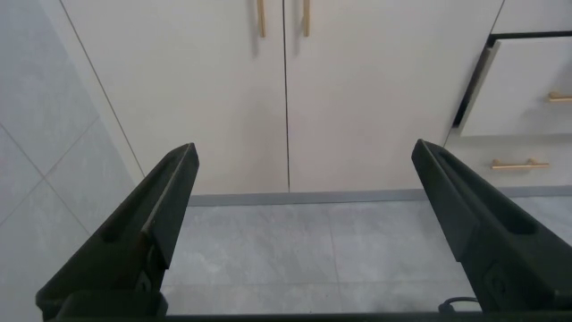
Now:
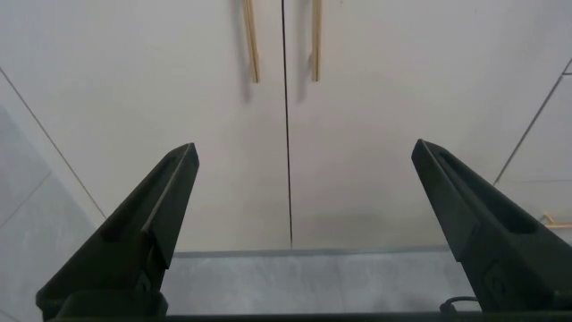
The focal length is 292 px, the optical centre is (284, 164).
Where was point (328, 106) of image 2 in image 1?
[316, 59]
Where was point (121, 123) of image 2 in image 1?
[159, 71]
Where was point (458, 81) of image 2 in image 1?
[412, 39]
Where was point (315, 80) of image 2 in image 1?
[307, 35]
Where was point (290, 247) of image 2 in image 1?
[288, 190]
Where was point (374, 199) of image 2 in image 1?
[354, 143]
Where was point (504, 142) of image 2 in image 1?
[453, 92]
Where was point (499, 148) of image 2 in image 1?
[450, 98]
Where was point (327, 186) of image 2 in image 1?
[317, 130]
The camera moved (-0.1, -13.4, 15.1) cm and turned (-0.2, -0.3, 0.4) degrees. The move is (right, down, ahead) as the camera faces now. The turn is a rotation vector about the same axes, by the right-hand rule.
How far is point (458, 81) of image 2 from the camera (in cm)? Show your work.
Same point in image 1: (412, 39)
Lens distortion: small
Corrected for the turn = (412, 39) rotated by (0.2, 0.3, -0.4) degrees = (413, 37)
Shift in x = 413 - 458 = -45 px
Pixels from centre = 413 - 284 = 129 px
Depth = (focal length · move right - pixels from centre · move ahead) / shift = (292 · (-0.1) - 129 · 15.1) / (-45) = (-29.2 - 1947.9) / (-45) = -1977.1 / (-45) = 43.9 cm
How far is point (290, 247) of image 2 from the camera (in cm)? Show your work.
Same point in image 1: (288, 190)
Lens distortion: small
Corrected for the turn = (288, 190) rotated by (0.2, 0.3, -0.4) degrees = (290, 189)
Shift in y = 189 - 247 = -58 px
Pixels from centre = 189 - 164 = 25 px
Depth = (focal length · move down - pixels from centre · move ahead) / shift = (292 · (-13.4) - 25 · 15.1) / (-58) = (-3912.8 - 377.5) / (-58) = -4290.3 / (-58) = 74.0 cm
